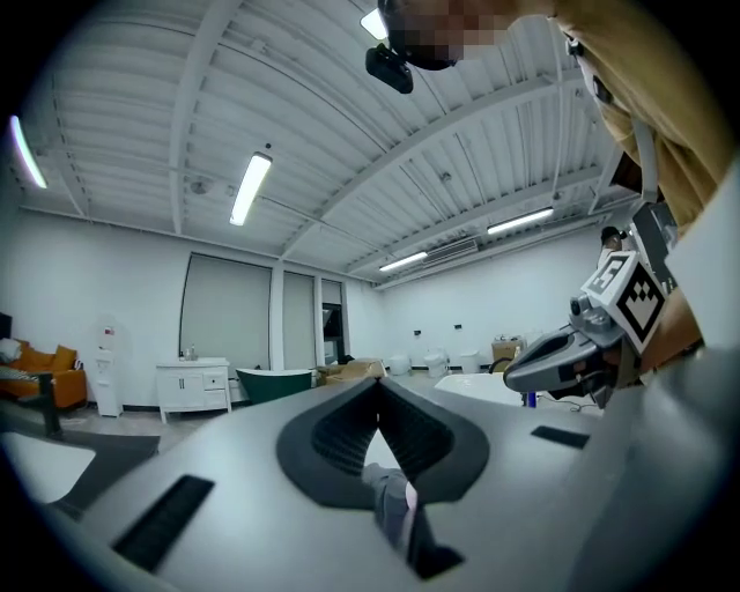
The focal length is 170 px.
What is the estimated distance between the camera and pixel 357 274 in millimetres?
4776

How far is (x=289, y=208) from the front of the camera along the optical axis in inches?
78.96

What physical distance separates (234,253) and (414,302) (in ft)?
14.58

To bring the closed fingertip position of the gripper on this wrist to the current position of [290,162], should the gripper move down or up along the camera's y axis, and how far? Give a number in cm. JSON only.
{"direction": "up", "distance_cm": 149.3}

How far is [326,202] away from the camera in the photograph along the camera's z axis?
2.24 metres

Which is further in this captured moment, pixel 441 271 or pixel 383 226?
pixel 441 271

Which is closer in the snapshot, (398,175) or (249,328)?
(398,175)

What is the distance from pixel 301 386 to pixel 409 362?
2861 millimetres

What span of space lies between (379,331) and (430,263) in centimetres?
252.6

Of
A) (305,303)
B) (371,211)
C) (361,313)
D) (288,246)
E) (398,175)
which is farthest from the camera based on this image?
(361,313)

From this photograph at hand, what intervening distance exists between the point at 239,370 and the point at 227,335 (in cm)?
79.4

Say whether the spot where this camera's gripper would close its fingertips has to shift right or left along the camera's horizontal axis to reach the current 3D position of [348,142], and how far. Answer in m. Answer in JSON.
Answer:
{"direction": "left", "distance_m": 0.267}

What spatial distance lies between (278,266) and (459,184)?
11.801 feet

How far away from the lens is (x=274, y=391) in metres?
2.19

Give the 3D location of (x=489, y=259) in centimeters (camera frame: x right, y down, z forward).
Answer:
(273.8, -80.8, 366.3)

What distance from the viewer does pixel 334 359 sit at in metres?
4.23

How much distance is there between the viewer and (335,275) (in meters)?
4.49

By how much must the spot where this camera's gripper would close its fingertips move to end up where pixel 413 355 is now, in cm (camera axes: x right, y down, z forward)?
(108.9, 168.6, 455.5)

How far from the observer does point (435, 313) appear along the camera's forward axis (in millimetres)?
4413

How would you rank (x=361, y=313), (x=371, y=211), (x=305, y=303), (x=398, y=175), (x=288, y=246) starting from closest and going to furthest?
(x=398, y=175) < (x=371, y=211) < (x=288, y=246) < (x=305, y=303) < (x=361, y=313)

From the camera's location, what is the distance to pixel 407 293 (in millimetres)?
5020

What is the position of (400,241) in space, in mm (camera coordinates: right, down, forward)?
(541, -1076, 3457)

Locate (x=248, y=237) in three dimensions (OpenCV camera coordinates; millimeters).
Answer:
(-2277, -1013, 2672)

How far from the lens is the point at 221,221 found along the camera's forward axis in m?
2.13

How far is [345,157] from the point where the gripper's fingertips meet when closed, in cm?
216.6

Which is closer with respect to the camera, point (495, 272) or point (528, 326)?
point (528, 326)

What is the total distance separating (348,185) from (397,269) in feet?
10.29
